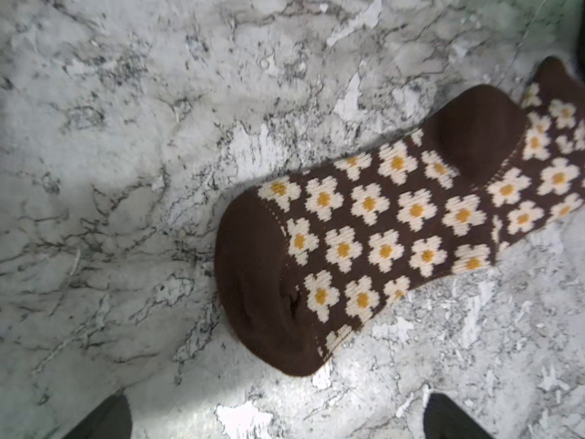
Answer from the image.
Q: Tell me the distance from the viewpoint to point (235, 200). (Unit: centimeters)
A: 14.2 centimeters
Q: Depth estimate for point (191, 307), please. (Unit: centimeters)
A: 13.5 centimeters
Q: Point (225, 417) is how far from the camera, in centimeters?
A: 13.7 centimeters
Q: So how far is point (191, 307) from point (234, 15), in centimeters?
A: 12.8 centimeters
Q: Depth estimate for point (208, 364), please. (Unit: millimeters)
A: 136 millimeters
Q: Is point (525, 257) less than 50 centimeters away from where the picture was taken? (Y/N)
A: Y
